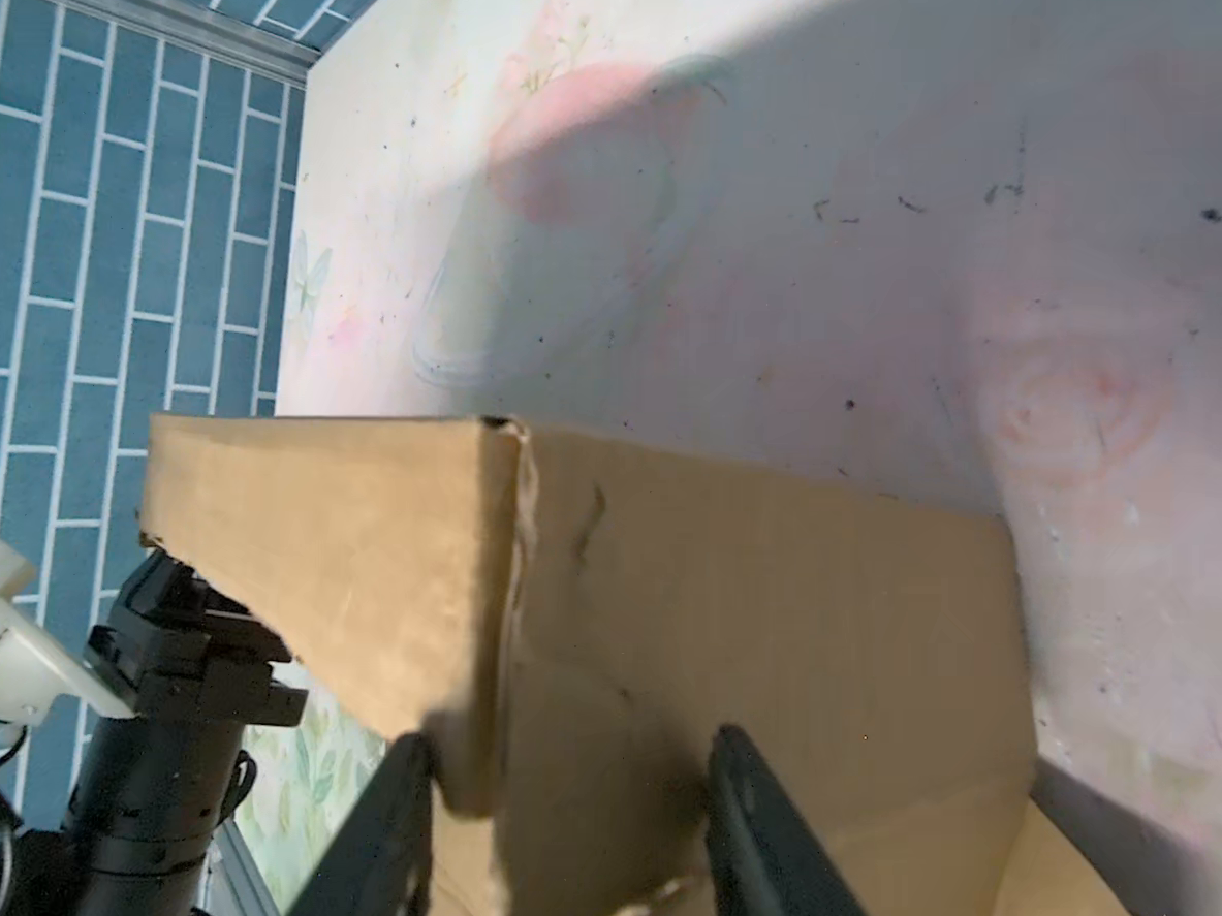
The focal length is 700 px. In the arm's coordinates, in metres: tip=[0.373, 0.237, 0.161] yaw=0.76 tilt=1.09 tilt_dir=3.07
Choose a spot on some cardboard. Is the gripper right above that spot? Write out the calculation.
Cardboard: at (561, 598)
Where the gripper would land: (1003, 661)
Gap right in the picture ≈ 0.014 m, ignoring height (the point only appears left of the landing spot because of the viewpoint)
Gap up in the picture ≈ 0.021 m
Picture right, in the arm's axes = (cos(yaw), sin(yaw)) = (cos(0.76), sin(0.76)) = (0.725, 0.689)
Picture up, in the arm's axes = (-sin(yaw), cos(yaw)) = (-0.689, 0.725)
Move = gap right × picture right + gap up × picture up = 0.014 × (0.725, 0.689) + 0.021 × (-0.689, 0.725) = (-0.004, 0.025) m
New position = tip + move = (0.373, 0.237) + (-0.004, 0.025) = (0.369, 0.262) m
Length of the move = √((-0.004)² + 0.025²) = 0.025 m
Lined up (within 0.02 m)? 0.025 ≥ 0.02, so no
